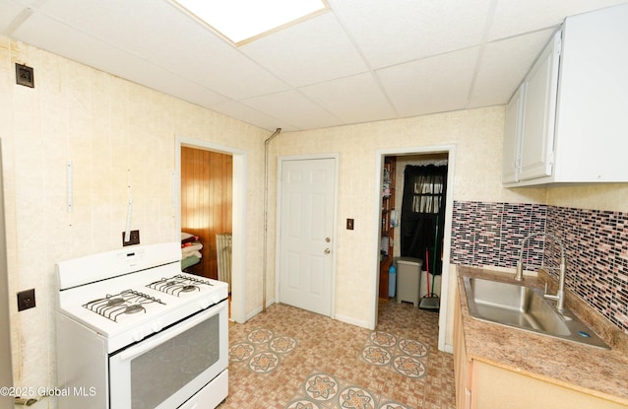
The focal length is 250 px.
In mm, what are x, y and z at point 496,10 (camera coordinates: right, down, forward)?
(796, -845, 1097)

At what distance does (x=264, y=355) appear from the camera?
243 cm

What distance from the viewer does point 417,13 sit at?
1130 mm

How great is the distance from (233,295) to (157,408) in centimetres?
161

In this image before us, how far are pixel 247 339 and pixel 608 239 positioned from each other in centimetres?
293

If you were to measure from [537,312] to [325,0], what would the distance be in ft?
7.64

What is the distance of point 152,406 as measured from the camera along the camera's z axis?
1414 millimetres

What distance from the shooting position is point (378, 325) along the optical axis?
301cm

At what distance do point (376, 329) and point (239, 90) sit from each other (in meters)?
2.86

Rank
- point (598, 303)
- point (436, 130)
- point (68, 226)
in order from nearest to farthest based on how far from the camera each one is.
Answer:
point (598, 303) < point (68, 226) < point (436, 130)

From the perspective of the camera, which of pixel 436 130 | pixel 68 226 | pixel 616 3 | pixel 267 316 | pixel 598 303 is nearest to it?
pixel 616 3

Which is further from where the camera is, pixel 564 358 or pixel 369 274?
pixel 369 274

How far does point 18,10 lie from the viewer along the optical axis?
1168 mm

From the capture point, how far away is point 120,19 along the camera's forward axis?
1.20 meters

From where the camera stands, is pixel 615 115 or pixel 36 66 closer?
pixel 615 115

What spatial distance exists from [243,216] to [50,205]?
5.44 ft

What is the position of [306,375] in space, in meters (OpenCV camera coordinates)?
(-0.06, 1.48, 2.17)

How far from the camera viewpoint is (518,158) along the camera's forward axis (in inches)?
67.9

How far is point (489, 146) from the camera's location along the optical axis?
7.57 feet

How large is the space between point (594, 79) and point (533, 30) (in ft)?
1.19

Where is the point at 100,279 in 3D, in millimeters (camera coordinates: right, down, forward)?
(-1427, 501, 1683)

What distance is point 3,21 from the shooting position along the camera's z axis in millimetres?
1233

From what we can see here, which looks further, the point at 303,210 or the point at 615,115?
the point at 303,210
